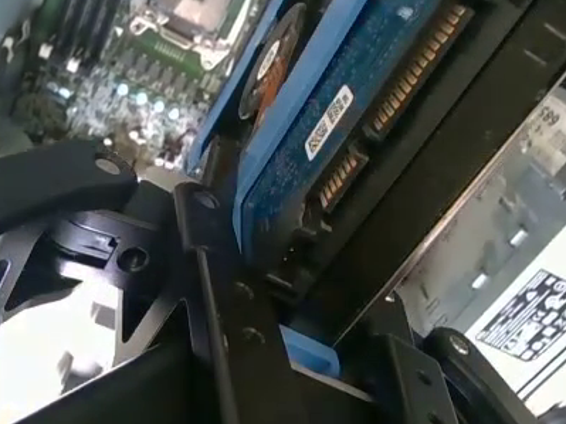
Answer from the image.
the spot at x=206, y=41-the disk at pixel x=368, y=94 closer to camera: the disk at pixel x=368, y=94
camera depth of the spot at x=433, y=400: 9 centimeters
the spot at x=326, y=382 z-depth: 10 centimeters
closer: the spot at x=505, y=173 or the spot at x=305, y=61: the spot at x=305, y=61
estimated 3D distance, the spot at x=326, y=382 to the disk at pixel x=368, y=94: 5 centimeters
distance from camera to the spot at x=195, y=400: 8 centimeters
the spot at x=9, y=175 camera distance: 9 centimeters
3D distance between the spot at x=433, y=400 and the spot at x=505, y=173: 34 centimeters
